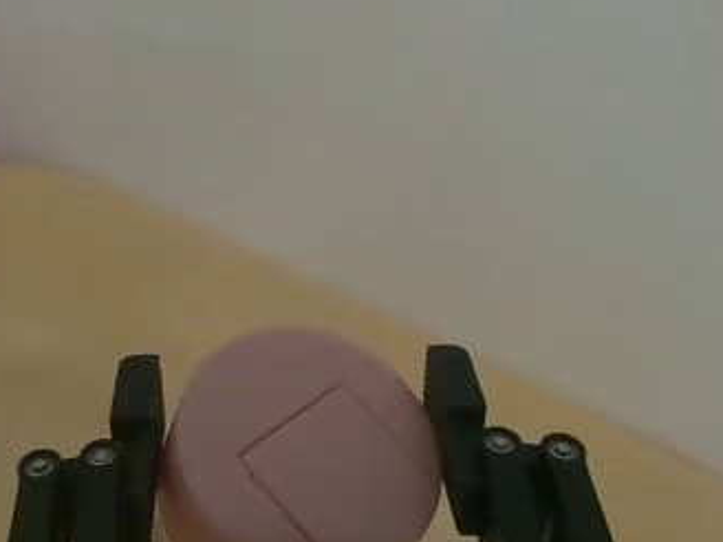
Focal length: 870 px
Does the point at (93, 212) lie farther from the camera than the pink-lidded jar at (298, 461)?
Yes.
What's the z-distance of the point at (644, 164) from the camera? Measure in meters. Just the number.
0.254
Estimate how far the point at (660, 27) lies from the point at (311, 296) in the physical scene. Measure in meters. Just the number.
0.140
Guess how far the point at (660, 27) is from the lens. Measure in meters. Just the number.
0.227
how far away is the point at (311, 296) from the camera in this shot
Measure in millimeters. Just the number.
302
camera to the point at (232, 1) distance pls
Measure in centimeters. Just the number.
24.4
